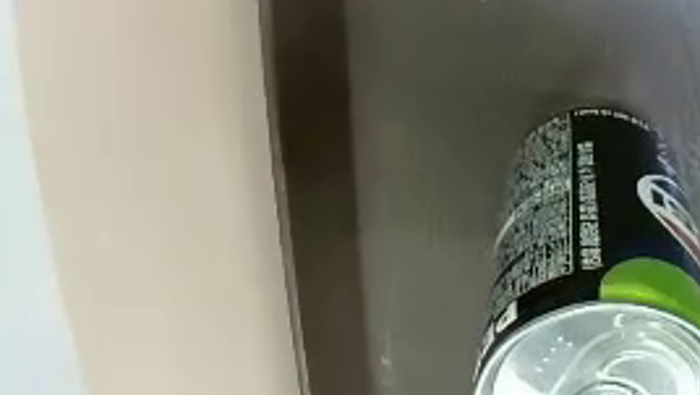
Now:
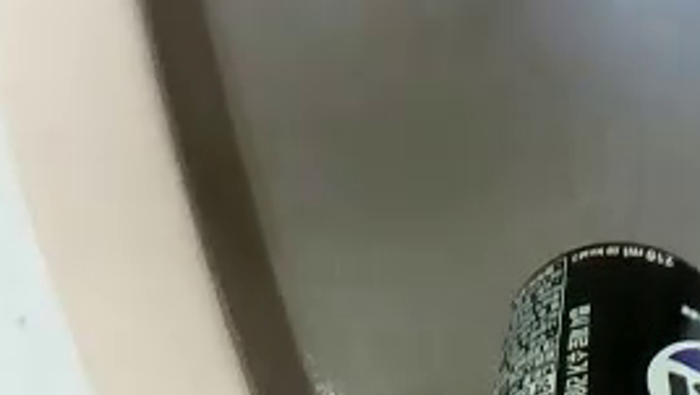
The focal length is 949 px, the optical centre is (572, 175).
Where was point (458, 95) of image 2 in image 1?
hidden
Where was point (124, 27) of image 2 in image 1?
[239, 187]
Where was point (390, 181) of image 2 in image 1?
out of view
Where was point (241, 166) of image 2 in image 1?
[365, 370]
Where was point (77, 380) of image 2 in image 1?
out of view
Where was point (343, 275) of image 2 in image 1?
out of view
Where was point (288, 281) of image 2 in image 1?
out of view
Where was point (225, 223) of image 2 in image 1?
out of view
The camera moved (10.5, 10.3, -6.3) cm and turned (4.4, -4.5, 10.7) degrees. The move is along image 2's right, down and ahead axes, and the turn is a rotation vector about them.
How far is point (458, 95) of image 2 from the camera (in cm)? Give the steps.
Same point in image 1: hidden, so can't triangulate
Estimated depth ≈ 36.8 cm
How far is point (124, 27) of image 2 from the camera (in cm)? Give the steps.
Same point in image 1: (239, 187)
Lens distortion: too large to triangulate
Estimated depth ≈ 35.3 cm
